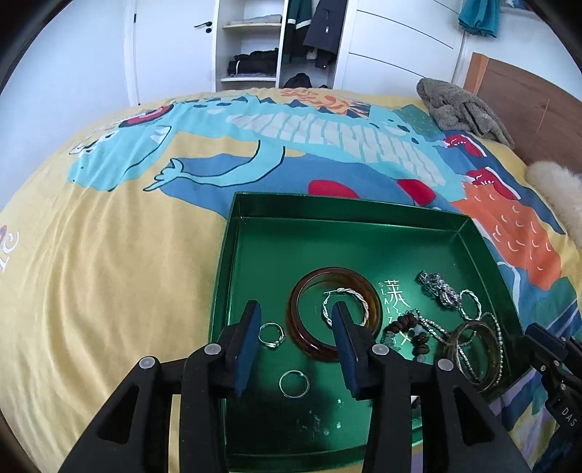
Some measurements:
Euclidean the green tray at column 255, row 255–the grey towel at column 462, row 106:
72 centimeters
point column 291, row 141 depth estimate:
35 centimeters
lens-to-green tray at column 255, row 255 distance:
20 centimeters
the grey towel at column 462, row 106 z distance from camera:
42 centimeters
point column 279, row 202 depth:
22 centimeters
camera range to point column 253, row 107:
48 centimeters
